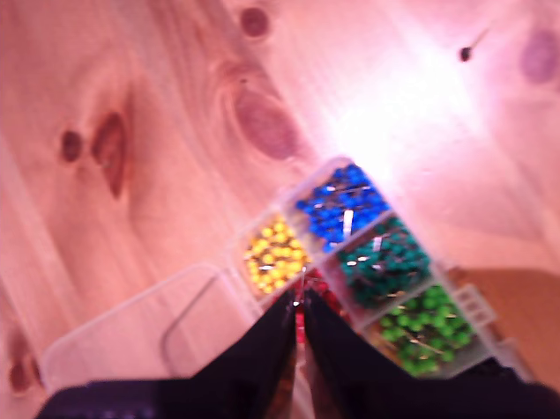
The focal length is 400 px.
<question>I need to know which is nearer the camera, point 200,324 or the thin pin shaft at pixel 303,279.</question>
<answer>The thin pin shaft at pixel 303,279 sits closer.</answer>
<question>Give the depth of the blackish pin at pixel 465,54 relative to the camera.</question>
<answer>Depth: 13.2 centimetres.</answer>
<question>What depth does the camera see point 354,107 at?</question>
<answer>About 14.6 centimetres.</answer>
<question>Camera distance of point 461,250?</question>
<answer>13.3 centimetres, roughly.</answer>
